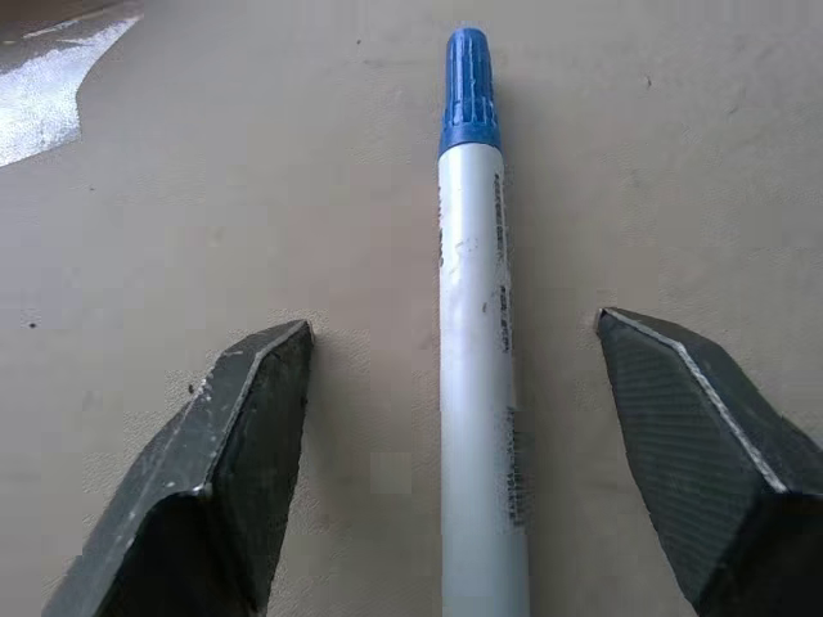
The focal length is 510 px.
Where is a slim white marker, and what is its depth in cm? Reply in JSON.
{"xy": [479, 384], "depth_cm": 8.8}
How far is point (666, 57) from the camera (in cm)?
12.8
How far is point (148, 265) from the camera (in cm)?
11.6
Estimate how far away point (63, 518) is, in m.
0.10
